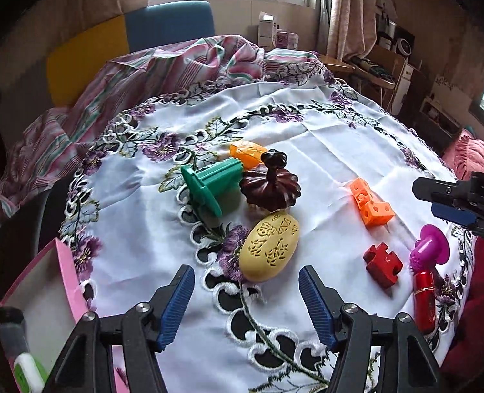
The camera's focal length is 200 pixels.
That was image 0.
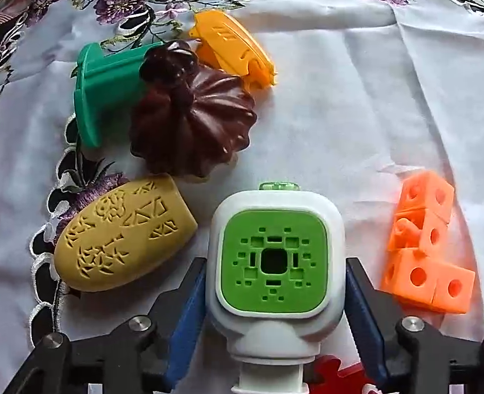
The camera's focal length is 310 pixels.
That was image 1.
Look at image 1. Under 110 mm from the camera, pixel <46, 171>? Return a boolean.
false

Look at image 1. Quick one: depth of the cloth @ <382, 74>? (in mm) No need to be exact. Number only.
171

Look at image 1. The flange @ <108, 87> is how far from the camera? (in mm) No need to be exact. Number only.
155

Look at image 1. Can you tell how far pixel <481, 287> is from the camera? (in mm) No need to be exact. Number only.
116

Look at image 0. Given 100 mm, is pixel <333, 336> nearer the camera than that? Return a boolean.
true

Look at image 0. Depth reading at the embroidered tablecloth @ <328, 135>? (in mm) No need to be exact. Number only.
319

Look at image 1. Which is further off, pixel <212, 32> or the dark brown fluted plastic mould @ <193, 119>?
pixel <212, 32>

